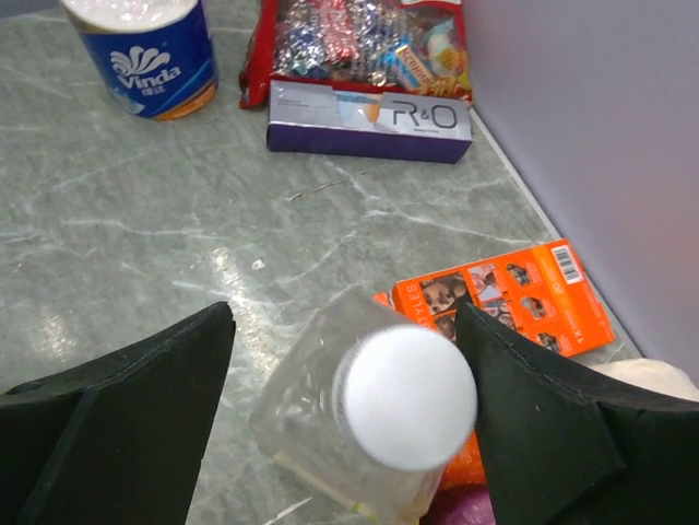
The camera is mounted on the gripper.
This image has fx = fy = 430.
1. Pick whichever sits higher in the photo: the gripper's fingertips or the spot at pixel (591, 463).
The gripper's fingertips.
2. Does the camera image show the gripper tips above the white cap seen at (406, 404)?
Yep.
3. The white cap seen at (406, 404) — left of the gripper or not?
Nope.
